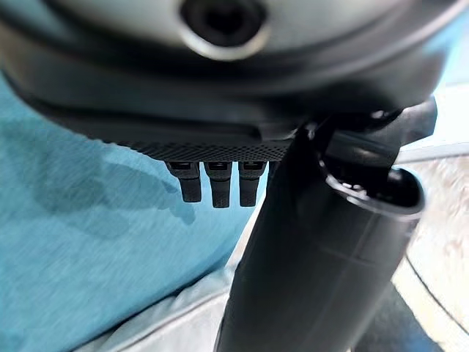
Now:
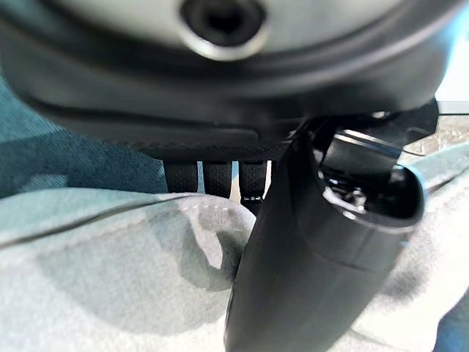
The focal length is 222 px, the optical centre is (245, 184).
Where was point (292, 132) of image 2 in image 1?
on the gripper
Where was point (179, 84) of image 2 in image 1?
on the gripper
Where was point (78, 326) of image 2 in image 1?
out of view
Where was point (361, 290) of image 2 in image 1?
on the gripper
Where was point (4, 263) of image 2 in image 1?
out of view
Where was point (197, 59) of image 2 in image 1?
on the gripper
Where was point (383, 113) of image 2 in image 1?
on the gripper
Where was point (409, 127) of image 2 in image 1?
on the gripper
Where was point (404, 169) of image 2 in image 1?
on the gripper
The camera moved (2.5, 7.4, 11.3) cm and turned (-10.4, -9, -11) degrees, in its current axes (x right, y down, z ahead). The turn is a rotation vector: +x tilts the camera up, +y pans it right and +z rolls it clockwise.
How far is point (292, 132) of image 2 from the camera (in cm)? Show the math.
In image 1: it moves with the camera, so can't triangulate
Estimated depth ≈ 6.9 cm
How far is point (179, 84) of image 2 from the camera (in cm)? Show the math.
In image 1: it moves with the camera, so can't triangulate
Estimated depth ≈ 5.1 cm
